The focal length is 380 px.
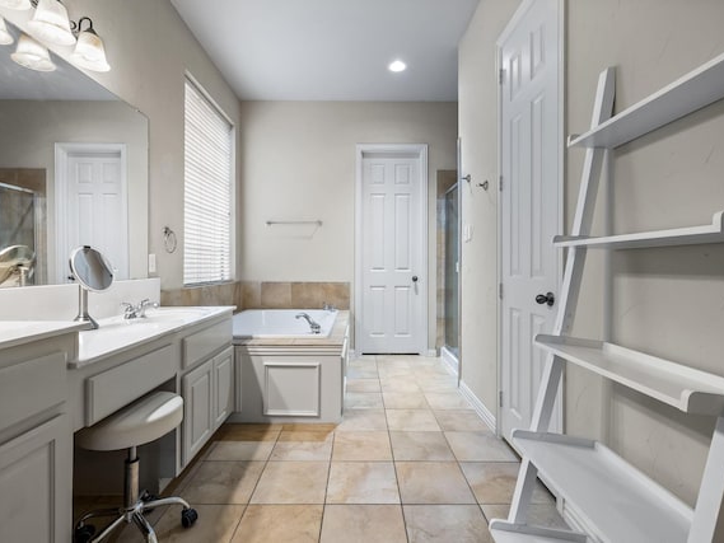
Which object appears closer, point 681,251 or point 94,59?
point 681,251

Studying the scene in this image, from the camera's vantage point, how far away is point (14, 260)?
55.8 inches

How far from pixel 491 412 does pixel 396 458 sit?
0.72 m

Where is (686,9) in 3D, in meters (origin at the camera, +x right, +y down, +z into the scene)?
(0.84, -0.68, 0.99)

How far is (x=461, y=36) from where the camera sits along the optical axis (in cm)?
303

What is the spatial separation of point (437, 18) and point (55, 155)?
8.46 ft

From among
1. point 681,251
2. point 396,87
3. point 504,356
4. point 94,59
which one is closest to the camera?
point 681,251

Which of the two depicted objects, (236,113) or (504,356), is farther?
(236,113)

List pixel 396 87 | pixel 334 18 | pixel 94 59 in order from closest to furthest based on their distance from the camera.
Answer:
pixel 94 59 < pixel 334 18 < pixel 396 87

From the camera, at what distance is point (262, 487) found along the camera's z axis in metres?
1.78

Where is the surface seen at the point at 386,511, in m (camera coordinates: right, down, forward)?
(0.10, 1.01, 1.60)

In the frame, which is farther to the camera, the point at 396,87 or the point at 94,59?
the point at 396,87

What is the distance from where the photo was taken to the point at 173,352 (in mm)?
1632

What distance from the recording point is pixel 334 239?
165 inches

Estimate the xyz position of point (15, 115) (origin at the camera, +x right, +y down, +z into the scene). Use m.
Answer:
(-1.29, -0.59, 1.44)

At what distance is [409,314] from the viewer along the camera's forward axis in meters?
4.26

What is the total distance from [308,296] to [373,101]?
2.25 m

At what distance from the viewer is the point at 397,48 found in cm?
318

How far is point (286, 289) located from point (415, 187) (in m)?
1.81

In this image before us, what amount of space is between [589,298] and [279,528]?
1.48 m

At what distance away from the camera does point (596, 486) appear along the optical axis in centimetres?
104

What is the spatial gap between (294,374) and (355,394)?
728mm

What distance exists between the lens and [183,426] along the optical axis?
67.7 inches
